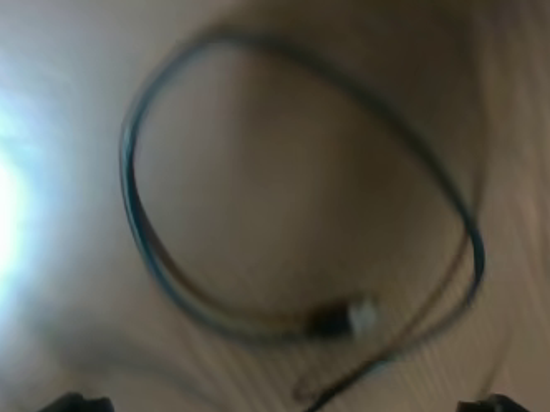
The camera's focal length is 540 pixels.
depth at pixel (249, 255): 251 mm.
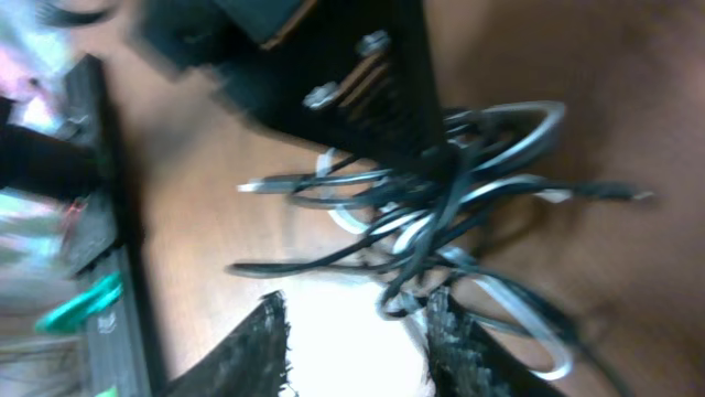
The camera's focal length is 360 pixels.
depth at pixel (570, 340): 175 mm.
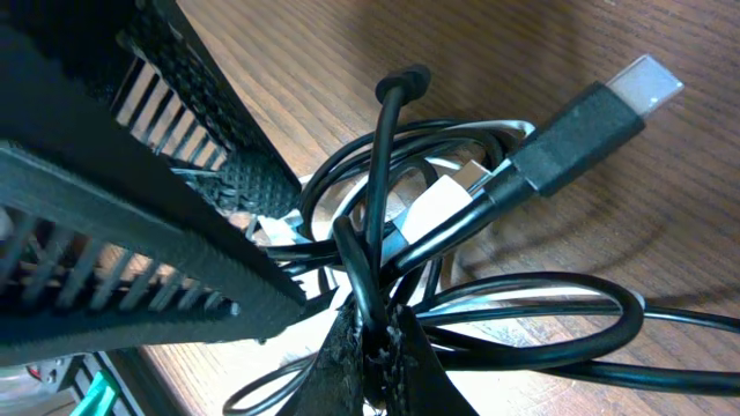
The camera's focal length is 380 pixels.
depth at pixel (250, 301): 77 mm.
